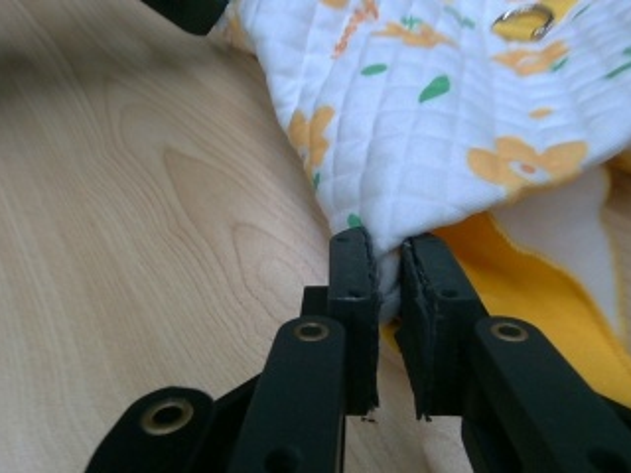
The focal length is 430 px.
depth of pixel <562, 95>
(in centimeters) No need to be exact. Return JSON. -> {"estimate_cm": 13}
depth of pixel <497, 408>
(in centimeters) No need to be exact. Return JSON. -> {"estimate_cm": 6}
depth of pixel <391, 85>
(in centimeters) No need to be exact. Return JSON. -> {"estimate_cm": 13}
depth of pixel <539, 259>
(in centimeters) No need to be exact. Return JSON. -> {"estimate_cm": 11}
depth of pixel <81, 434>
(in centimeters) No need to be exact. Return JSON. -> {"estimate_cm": 13}
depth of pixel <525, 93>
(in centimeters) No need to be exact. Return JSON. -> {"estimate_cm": 14}
